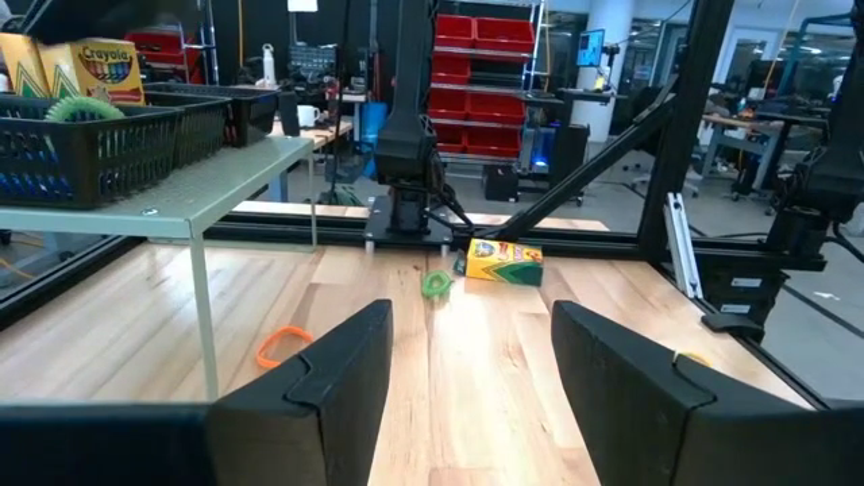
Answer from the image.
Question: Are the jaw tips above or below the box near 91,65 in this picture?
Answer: The jaw tips appear below the box near 91,65 in the picture.

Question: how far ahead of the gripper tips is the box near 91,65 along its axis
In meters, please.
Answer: Around 0.290 m to go.

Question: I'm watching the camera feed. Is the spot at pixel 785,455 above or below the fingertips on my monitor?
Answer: The spot at pixel 785,455 appears below the fingertips in the image.

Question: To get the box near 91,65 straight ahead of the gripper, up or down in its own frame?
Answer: Go up.

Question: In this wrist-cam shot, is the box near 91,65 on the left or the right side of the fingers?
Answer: Easy: left.

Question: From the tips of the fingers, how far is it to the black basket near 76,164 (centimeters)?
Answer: Distance is 26.1 cm.

